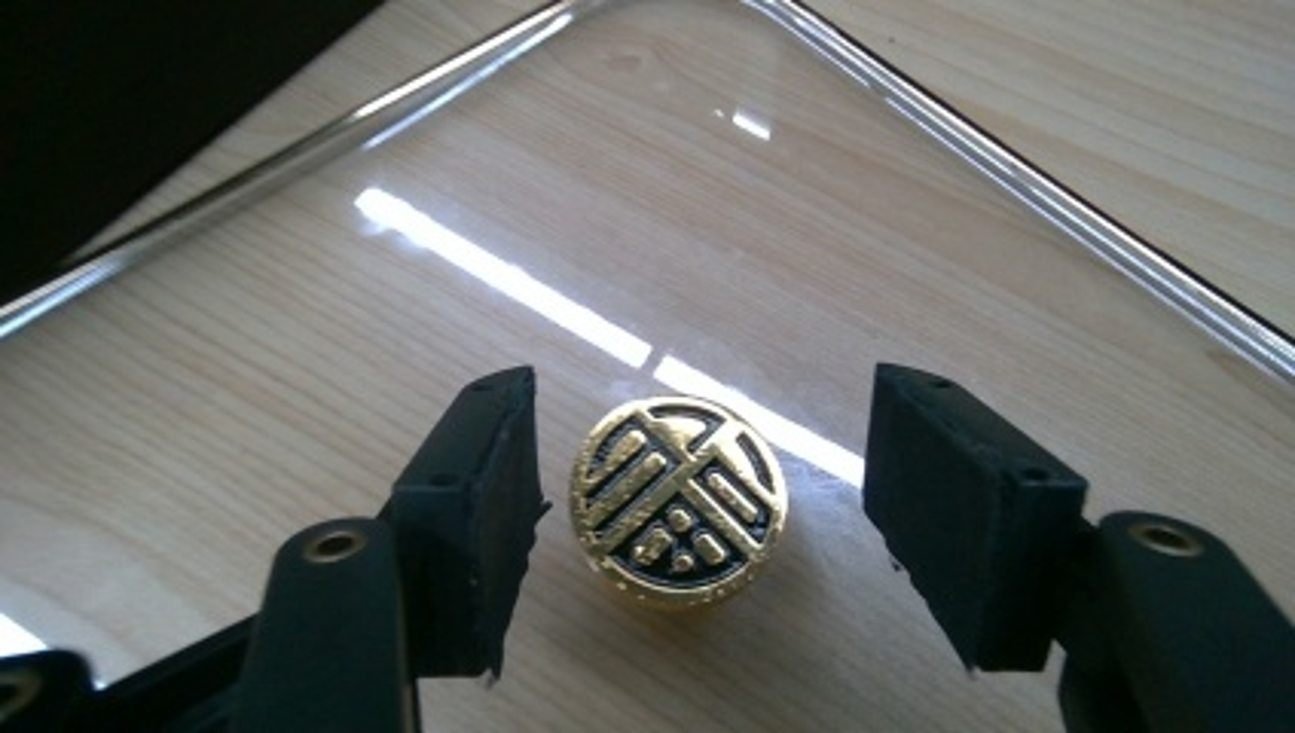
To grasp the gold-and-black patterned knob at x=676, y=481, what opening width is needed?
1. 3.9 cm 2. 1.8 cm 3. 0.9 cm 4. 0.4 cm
1.
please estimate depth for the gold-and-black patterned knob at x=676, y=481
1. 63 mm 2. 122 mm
2.
